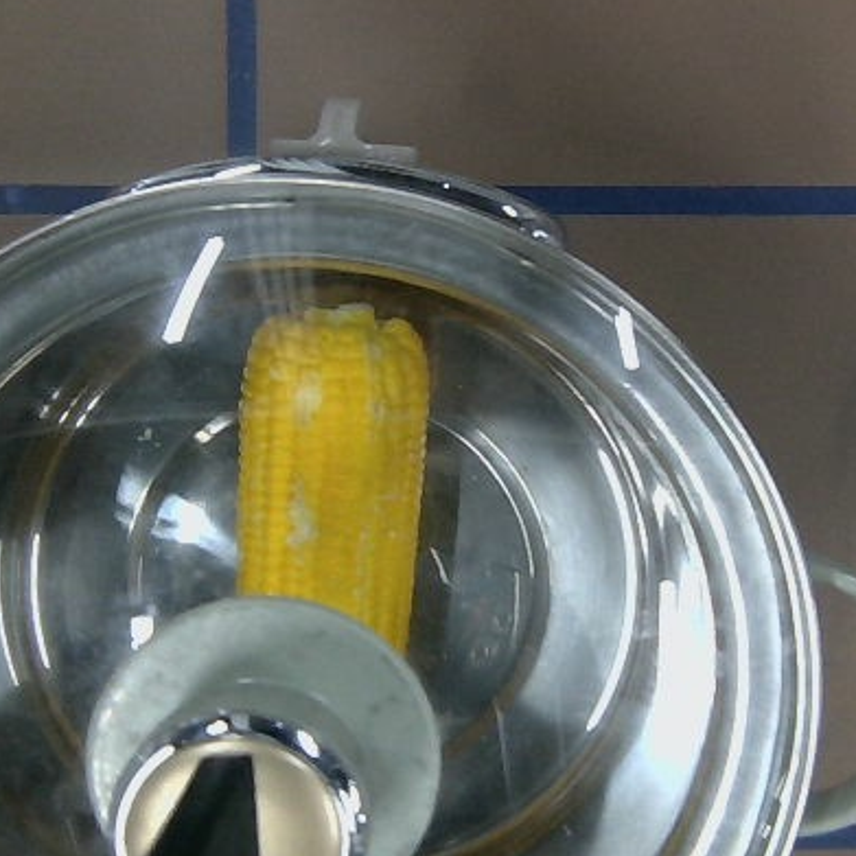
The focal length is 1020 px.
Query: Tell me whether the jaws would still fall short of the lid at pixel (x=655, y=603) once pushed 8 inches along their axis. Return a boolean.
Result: false
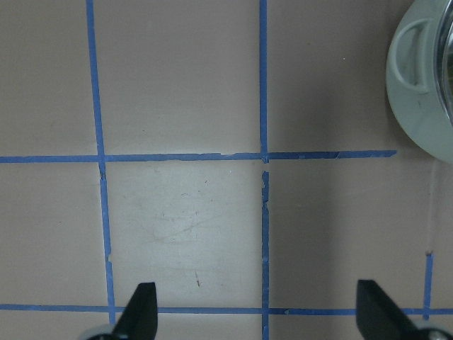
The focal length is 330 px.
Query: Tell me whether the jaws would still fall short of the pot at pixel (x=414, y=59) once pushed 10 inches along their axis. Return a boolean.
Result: false
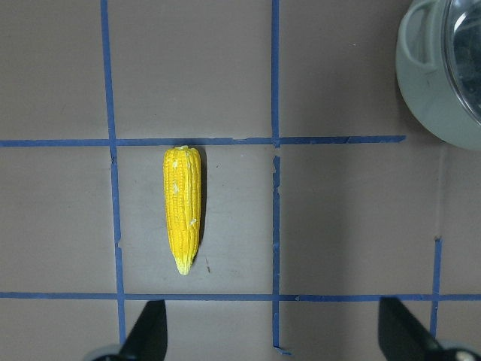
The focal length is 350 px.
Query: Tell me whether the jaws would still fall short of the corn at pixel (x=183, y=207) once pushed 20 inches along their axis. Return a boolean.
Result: false
